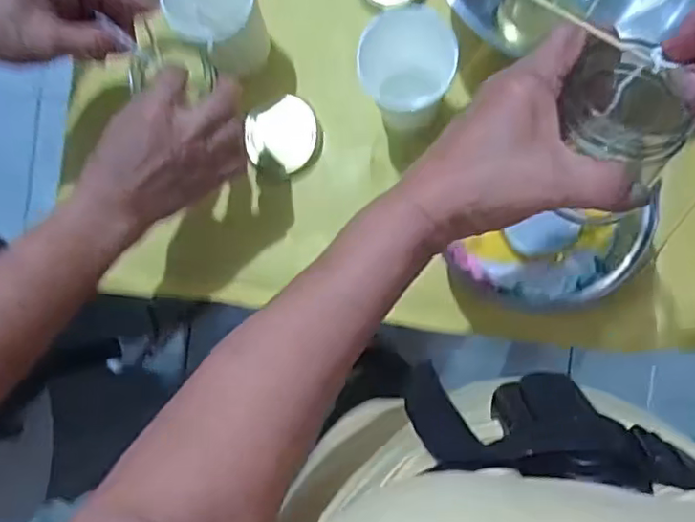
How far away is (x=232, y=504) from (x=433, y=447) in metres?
0.099

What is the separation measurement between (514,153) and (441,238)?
5.5 centimetres

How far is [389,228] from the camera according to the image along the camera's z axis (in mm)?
302

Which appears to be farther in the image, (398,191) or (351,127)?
(351,127)

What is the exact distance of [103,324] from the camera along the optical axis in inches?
35.85

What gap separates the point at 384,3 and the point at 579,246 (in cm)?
26.6

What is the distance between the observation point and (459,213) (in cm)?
29.5

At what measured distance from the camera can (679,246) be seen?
47.3cm

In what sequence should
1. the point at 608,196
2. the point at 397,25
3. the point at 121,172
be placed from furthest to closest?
the point at 397,25 > the point at 121,172 > the point at 608,196

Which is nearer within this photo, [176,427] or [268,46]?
[176,427]

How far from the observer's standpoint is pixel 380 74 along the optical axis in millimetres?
456

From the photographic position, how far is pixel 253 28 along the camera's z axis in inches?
20.63

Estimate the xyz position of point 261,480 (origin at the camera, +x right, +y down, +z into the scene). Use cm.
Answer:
(-4.1, 10.5, 27.3)

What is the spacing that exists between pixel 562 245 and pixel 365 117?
0.667 ft

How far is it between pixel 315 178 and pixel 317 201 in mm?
20

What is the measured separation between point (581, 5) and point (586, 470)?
0.425 metres

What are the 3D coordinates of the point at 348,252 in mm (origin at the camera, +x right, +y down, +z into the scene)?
(1, -3, 303)

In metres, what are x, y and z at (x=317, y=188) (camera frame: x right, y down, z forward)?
(-0.025, -0.062, 0.536)

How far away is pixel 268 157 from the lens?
1.765 ft

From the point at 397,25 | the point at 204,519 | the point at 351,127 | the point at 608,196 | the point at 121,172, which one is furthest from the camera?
the point at 351,127

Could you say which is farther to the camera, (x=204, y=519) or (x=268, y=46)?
(x=268, y=46)

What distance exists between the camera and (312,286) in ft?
0.981

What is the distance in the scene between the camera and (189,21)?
0.478 meters
